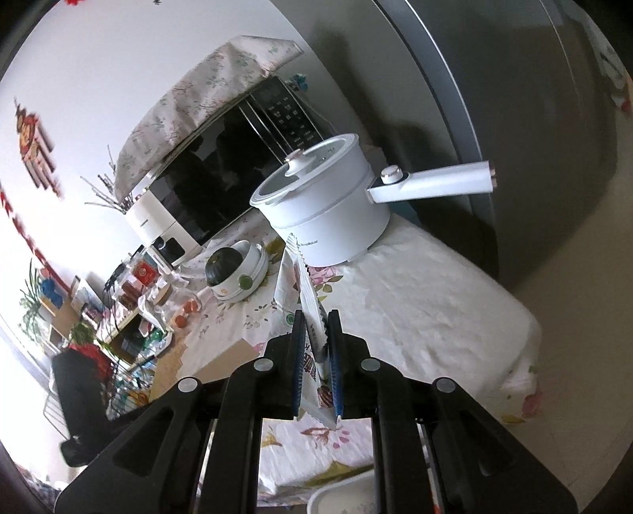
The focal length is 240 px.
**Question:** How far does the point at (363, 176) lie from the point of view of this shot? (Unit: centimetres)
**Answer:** 38.3 cm

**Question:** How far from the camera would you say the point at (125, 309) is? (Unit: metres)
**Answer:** 0.853 m

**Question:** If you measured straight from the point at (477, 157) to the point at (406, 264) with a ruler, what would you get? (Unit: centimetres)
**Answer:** 20.5 cm

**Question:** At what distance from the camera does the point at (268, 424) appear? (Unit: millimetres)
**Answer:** 277 mm

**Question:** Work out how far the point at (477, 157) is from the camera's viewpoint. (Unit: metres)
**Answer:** 0.286 m

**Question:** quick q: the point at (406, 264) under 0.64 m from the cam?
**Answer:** Yep

